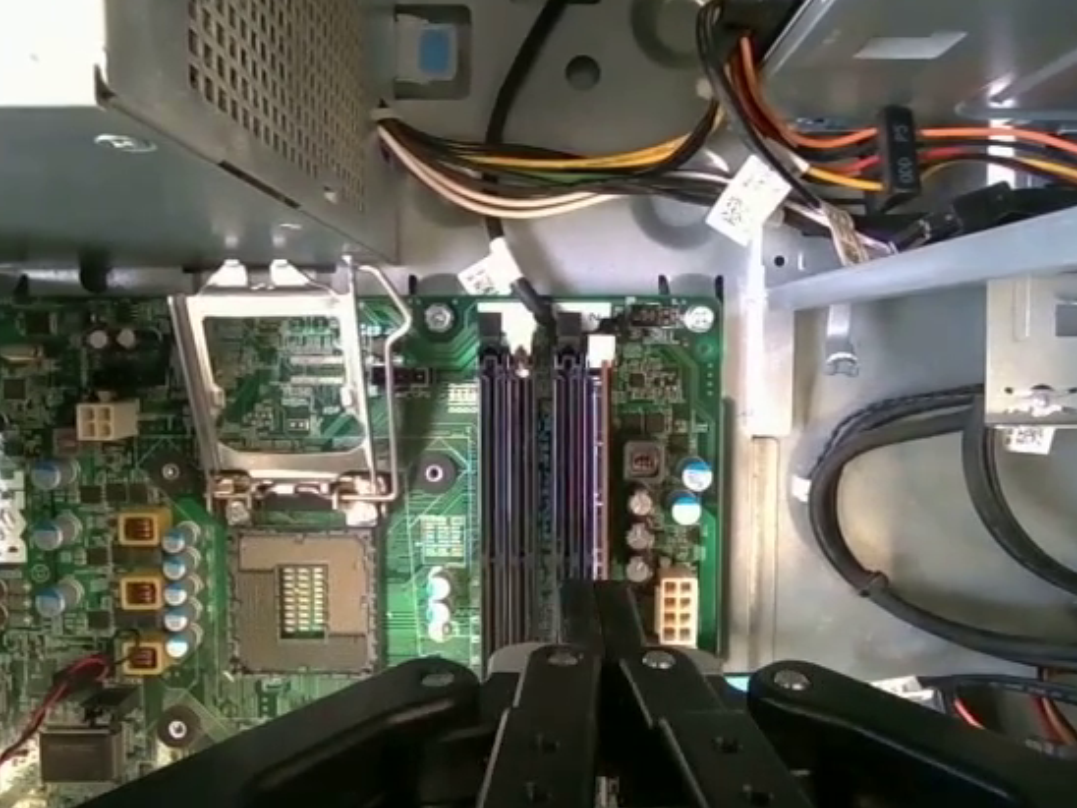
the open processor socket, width Around 3.9cm
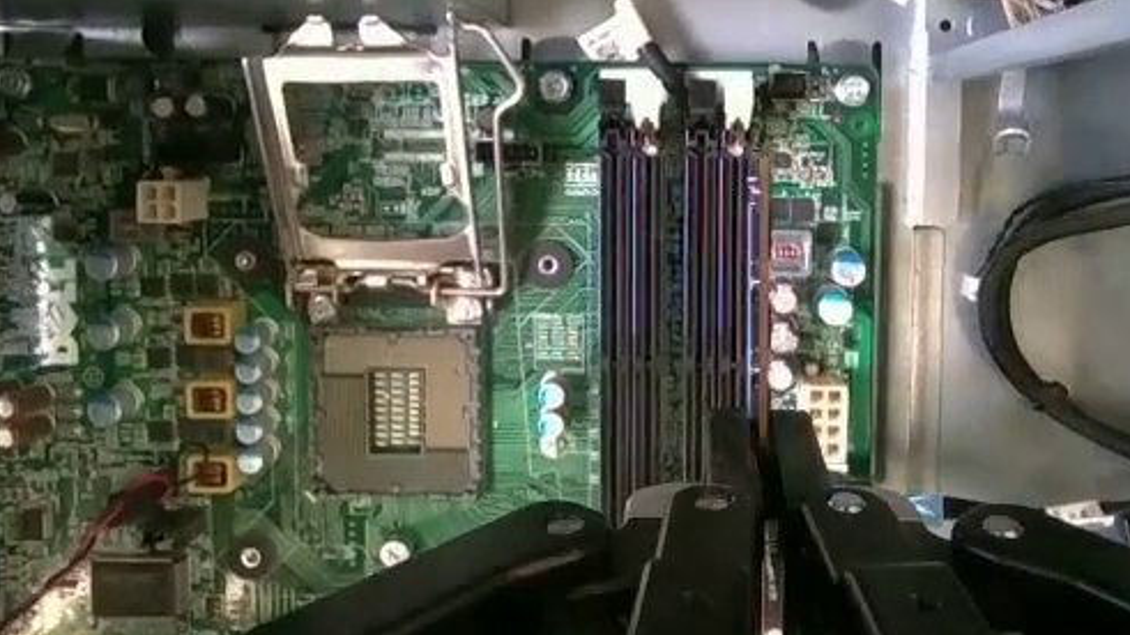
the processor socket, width Around 4.0cm
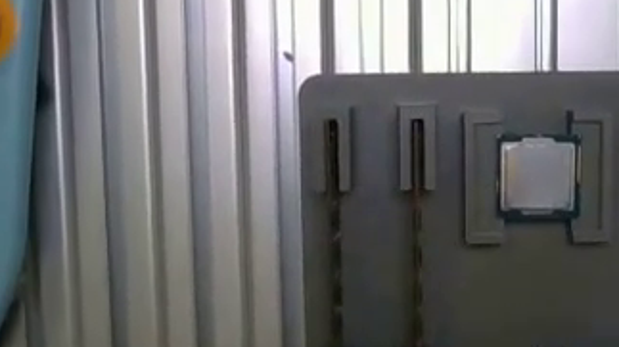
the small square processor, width Around 3.4cm
